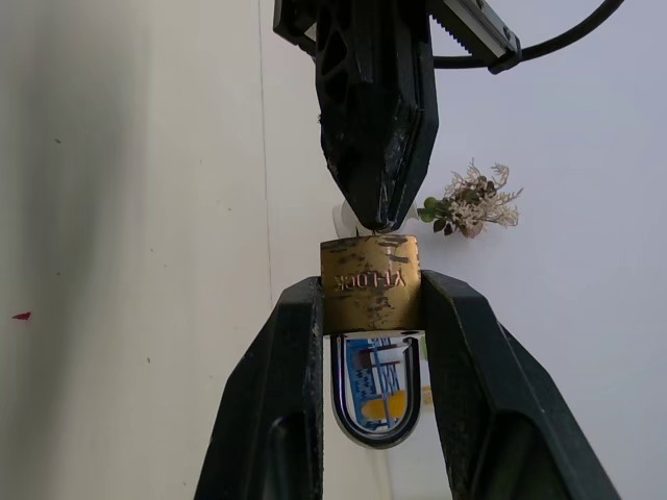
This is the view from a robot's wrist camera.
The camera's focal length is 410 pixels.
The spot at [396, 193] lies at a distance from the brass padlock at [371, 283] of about 2.6 centimeters.
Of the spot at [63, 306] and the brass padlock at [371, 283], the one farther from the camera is the spot at [63, 306].
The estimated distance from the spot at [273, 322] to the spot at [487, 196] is 59.6 centimeters.
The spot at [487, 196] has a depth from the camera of 61.2 centimeters.
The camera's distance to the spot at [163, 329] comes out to 21.9 centimeters.
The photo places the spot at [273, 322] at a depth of 7.6 centimeters.
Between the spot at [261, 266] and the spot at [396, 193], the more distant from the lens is the spot at [261, 266].
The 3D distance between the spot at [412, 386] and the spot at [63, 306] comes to 14.2 centimeters.
